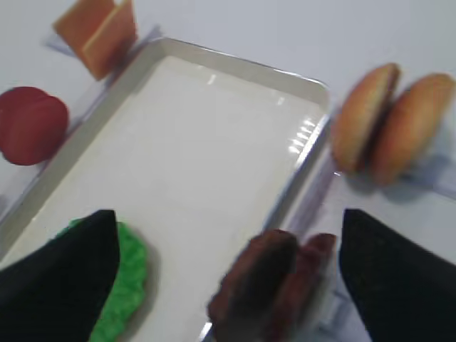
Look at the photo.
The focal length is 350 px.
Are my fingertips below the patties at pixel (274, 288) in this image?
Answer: no
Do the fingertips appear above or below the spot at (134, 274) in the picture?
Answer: above
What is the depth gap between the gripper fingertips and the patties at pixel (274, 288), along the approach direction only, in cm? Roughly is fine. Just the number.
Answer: 7
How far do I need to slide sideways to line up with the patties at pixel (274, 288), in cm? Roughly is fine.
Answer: right by 3
